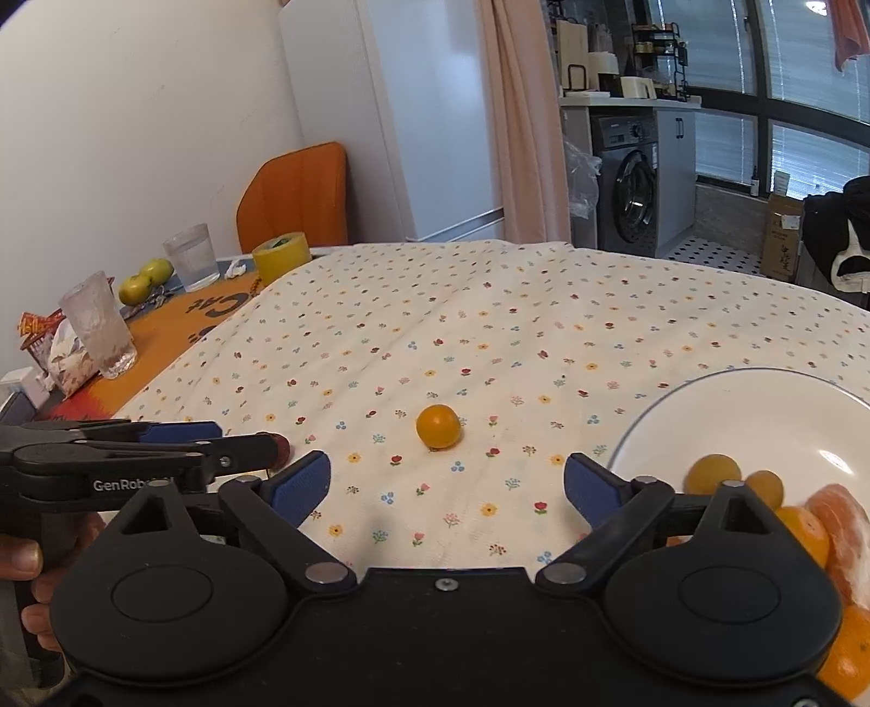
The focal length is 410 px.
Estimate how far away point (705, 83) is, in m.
1.694
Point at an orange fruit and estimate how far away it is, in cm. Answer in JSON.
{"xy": [439, 428], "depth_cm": 22.5}
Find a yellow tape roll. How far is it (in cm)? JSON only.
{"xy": [282, 254], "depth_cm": 49.3}
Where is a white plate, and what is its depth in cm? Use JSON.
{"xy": [738, 421], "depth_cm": 17.4}
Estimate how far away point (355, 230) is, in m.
1.147
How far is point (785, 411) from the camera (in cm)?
16.5
